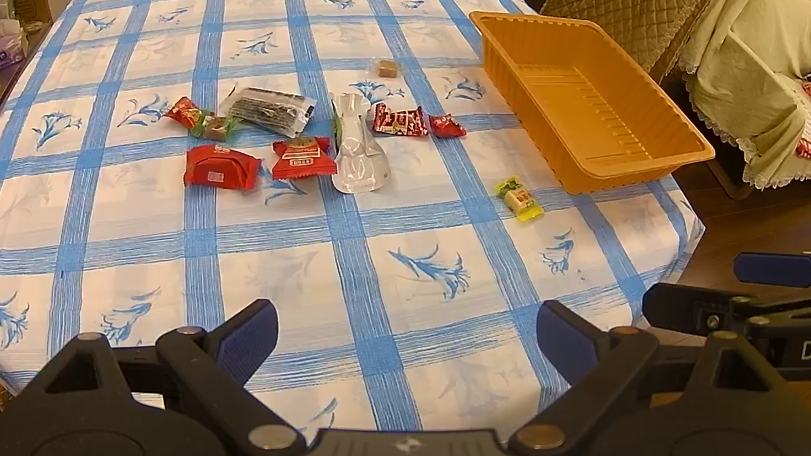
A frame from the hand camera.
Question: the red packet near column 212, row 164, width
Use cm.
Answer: approx. 3.4 centimetres

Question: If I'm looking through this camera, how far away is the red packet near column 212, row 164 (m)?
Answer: approx. 0.358 metres

